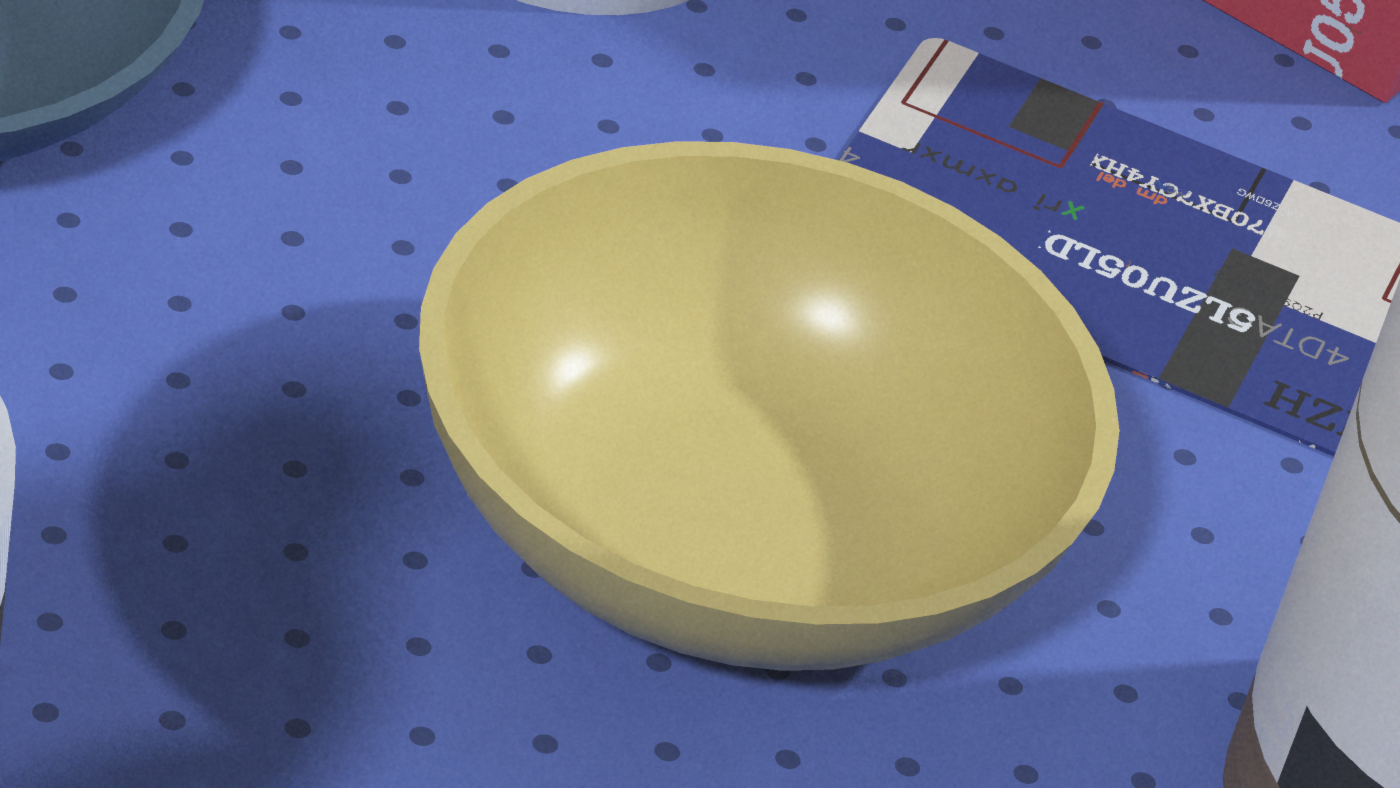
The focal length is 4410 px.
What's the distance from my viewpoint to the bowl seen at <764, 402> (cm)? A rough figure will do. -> around 59 cm
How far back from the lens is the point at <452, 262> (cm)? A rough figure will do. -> around 56 cm
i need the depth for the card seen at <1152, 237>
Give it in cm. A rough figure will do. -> around 63 cm
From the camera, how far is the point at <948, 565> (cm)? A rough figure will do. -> around 57 cm
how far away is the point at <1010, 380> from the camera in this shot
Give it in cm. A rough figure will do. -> around 58 cm
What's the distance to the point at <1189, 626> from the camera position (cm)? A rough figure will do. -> around 57 cm
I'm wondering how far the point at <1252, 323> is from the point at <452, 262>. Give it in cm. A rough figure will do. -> around 13 cm
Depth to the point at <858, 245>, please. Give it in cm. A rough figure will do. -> around 59 cm
